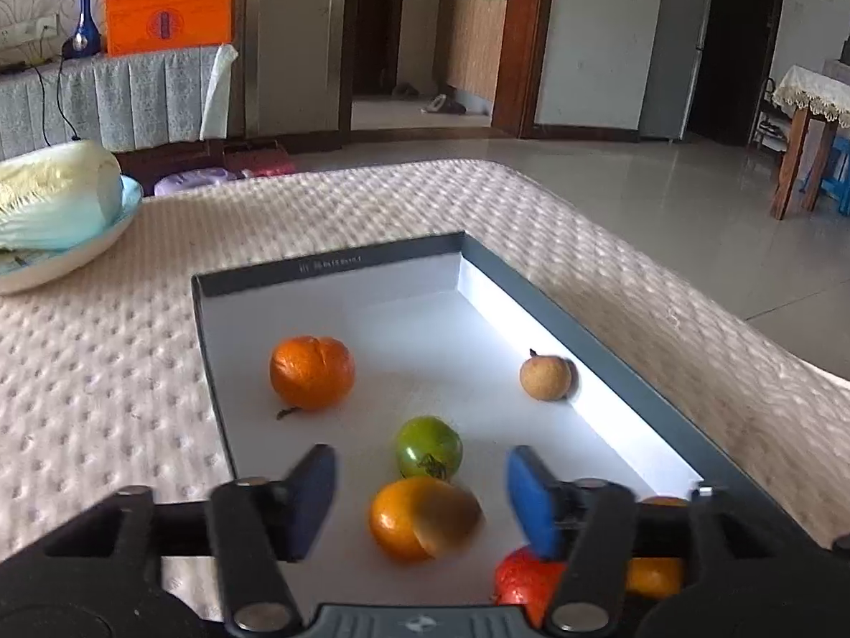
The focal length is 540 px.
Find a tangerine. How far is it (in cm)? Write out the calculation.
Position in the image: (311, 371)
Edge pixels: (269, 374), (355, 374)
Span in pixels = 355 - 269 = 86 px
True span ≈ 4.0 cm
Distance = focal length * true span / span in pixels = 540 * 4.0 / 86 = 25.1 cm
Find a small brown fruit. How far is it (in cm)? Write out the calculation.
Position in the image: (544, 377)
Edge pixels: (519, 375), (578, 381)
Span in pixels = sqrt((578 - 519)^2 + (381 - 375)^2) = 59 px
True span ≈ 3.0 cm
Distance = focal length * true span / span in pixels = 540 * 3.0 / 59 = 27.5 cm
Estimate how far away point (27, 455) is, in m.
0.207
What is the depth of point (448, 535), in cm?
17.3
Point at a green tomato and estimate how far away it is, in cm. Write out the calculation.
Position in the image: (429, 448)
Edge pixels: (394, 445), (462, 450)
Span in pixels = sqrt((462 - 394)^2 + (450 - 445)^2) = 68 px
True span ≈ 2.7 cm
Distance = focal length * true span / span in pixels = 540 * 2.7 / 68 = 21.4 cm
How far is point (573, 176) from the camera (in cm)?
226.1
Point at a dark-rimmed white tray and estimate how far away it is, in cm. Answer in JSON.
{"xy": [324, 262], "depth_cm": 30.7}
